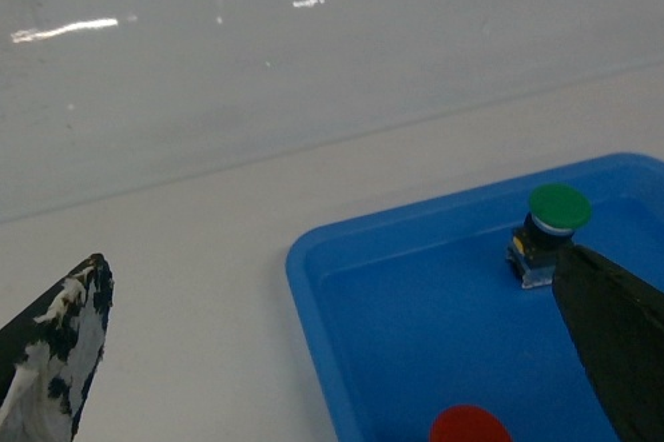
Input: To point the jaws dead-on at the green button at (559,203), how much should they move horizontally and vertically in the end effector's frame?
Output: Move 170 mm to the right and 139 mm down.
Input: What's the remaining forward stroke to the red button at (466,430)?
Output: The red button at (466,430) is 76 mm ahead.
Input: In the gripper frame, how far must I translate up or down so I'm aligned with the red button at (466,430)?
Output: The gripper's vertical error to the red button at (466,430), expressed in its own frame, is 173 mm down.
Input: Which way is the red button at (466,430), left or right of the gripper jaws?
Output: Confirmed: right.
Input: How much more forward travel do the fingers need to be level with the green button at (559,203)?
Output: That'd be 211 mm.
